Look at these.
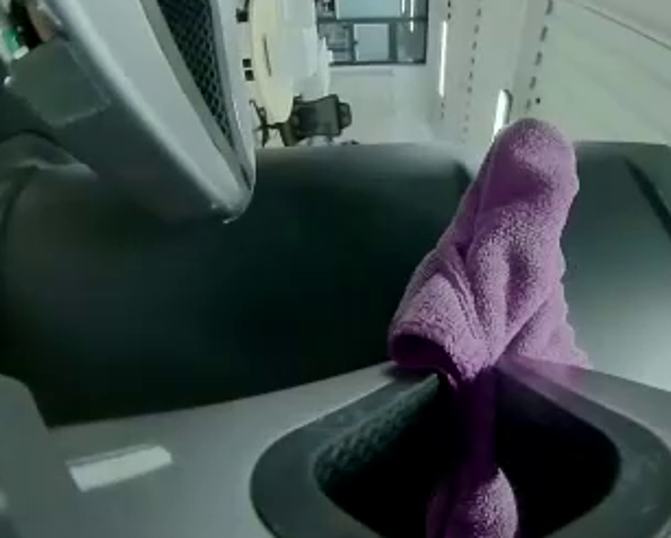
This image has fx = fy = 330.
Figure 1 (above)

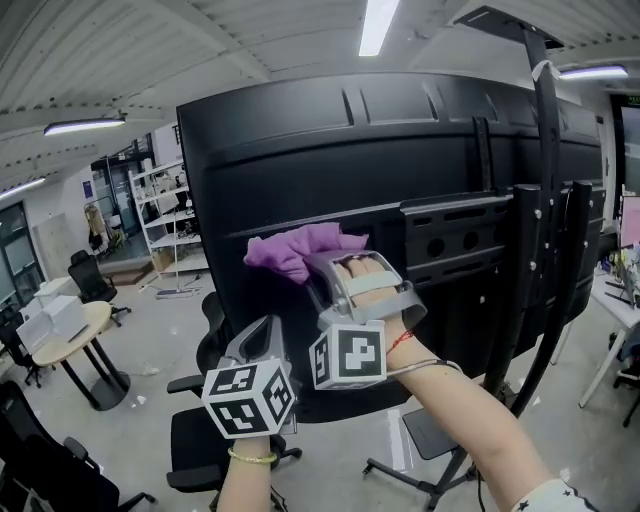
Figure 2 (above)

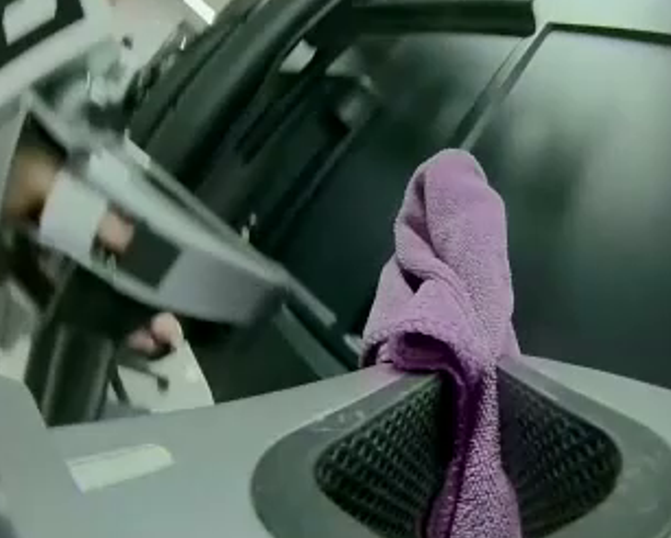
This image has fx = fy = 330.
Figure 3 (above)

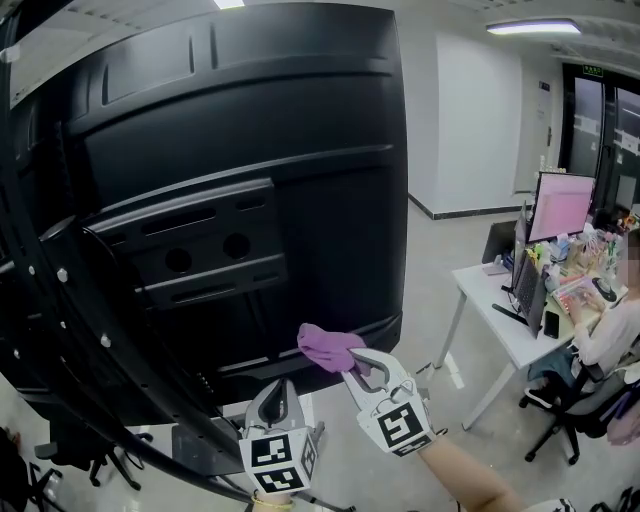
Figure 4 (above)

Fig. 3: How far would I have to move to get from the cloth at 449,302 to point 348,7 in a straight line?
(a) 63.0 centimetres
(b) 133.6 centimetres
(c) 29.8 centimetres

c

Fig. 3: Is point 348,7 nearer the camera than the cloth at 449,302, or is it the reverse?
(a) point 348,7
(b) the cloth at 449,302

b

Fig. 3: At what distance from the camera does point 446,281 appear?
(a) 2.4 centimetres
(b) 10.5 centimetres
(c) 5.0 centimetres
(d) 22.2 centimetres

b

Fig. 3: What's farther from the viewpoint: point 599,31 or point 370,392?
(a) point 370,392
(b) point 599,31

b

